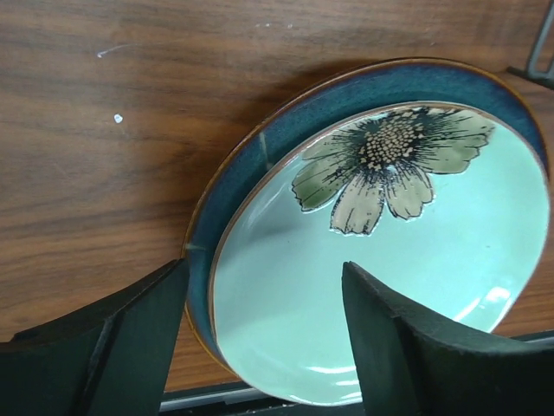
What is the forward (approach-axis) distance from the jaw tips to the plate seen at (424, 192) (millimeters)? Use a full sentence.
The gripper's remaining advance to be level with the plate seen at (424, 192) is 47 mm.
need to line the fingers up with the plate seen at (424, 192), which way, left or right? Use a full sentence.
Measured against the claw, the plate seen at (424, 192) lies right.
